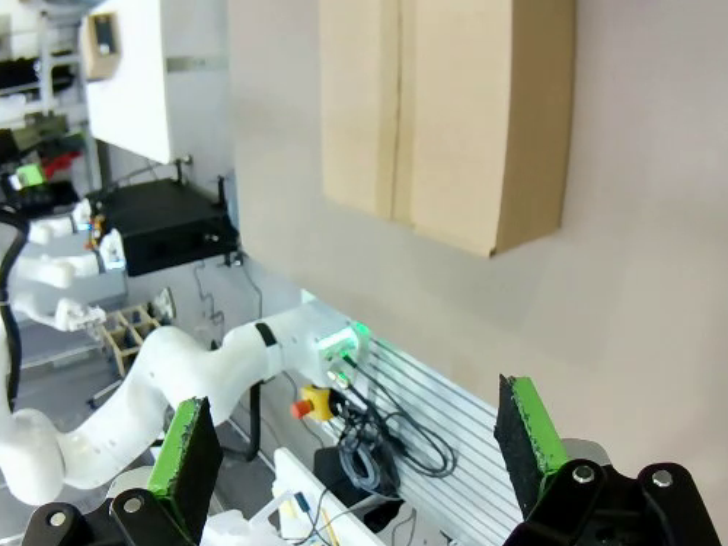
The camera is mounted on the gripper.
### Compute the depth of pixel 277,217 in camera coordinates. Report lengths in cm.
roughly 92.2 centimeters

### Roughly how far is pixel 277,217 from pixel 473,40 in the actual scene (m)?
roughly 0.592 meters

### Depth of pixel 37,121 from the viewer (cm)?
roughly 525.3 centimeters

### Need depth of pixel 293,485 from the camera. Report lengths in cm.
roughly 123.7 centimeters

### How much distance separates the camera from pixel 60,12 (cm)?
roughly 444.5 centimeters

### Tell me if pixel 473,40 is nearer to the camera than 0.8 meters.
yes

